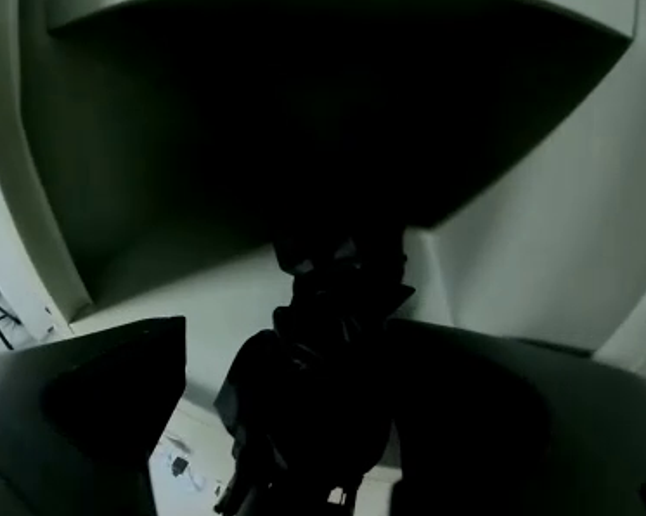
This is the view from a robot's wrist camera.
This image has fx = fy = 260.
depth at the spot at pixel column 64, row 168 ... 11.2 cm
depth at the spot at pixel column 527, row 158 ... 11.3 cm
depth at the spot at pixel column 58, row 161 ... 10.6 cm
depth at the spot at pixel column 61, row 186 ... 11.3 cm
the spot at pixel column 61, row 186–the spot at pixel column 58, row 161 distance ... 1.6 cm
